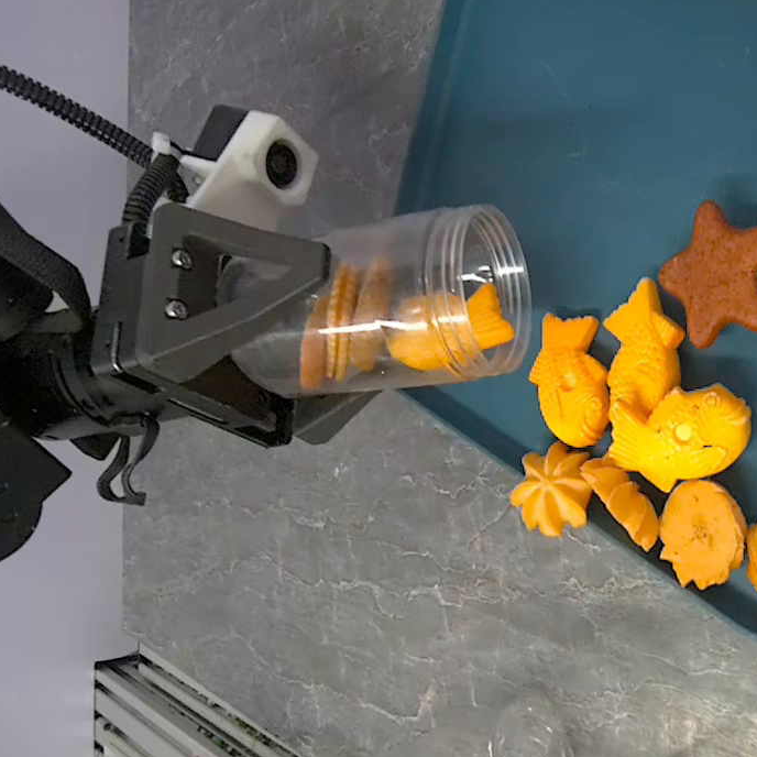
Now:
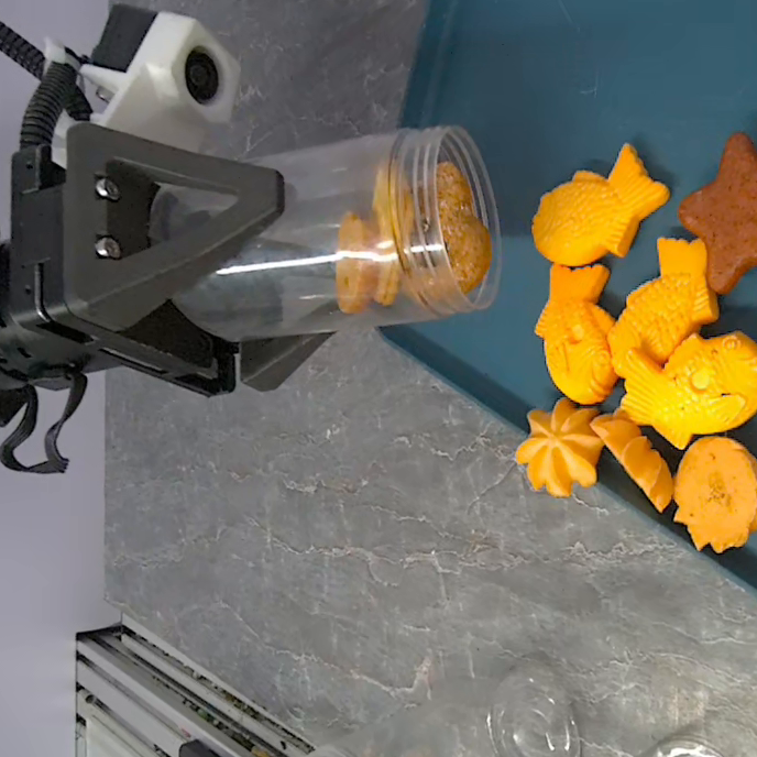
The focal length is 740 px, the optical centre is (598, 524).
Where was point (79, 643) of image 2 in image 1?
[98, 671]
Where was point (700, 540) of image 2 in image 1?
[684, 577]
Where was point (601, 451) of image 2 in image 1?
[590, 496]
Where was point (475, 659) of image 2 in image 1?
[477, 689]
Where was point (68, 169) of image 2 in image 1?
moved
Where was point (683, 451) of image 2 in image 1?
[668, 494]
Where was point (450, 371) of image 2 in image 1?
[451, 414]
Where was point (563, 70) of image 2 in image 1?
[554, 135]
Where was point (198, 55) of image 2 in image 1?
moved
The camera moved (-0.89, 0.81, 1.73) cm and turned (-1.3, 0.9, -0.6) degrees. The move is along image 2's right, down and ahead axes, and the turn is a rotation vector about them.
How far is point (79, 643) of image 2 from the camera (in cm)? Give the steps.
In image 1: (98, 671)
Lens distortion: small, but non-square pixels can throw off triangulation
Estimated depth ≈ 68.4 cm
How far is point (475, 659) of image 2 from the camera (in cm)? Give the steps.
In image 1: (477, 689)
Lens distortion: small, but non-square pixels can throw off triangulation
Estimated depth ≈ 39.8 cm
